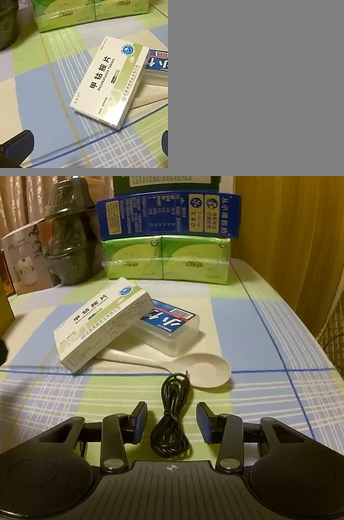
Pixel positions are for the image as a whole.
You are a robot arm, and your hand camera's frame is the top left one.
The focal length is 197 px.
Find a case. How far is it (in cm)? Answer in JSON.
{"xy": [161, 71], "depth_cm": 28.4}
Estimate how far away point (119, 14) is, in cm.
43.0
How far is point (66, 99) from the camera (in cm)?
29.7
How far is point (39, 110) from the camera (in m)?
0.285
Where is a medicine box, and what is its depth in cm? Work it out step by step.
Location: (111, 85)
Edge pixels: (87, 69), (136, 90)
Size in pixels = sqrt((136 - 87)**2 + (90 - 69)**2) = 53 px
Actual size ~ 7.3 cm
Depth = focal length * actual size / size in pixels = 197 * 7.3 / 53 = 27.1 cm
